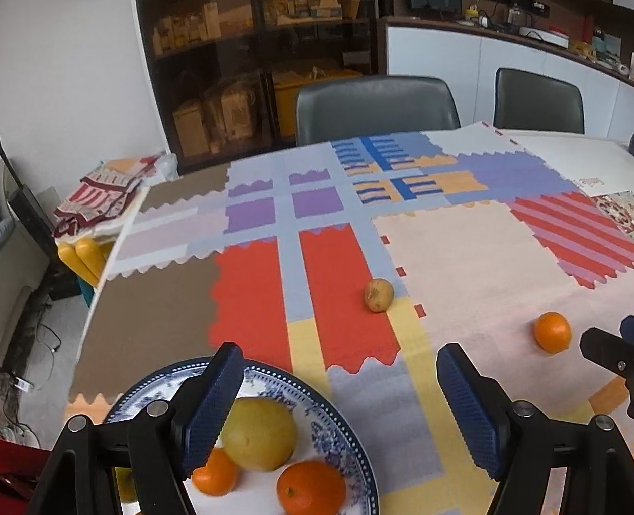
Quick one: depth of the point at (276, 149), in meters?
about 1.136 m

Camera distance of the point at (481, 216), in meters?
about 0.341 m

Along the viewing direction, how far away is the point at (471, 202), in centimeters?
about 36.6 cm

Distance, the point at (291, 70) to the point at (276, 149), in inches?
about 14.2 in

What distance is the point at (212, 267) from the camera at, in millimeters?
about 326 mm

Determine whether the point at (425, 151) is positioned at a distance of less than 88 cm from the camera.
yes

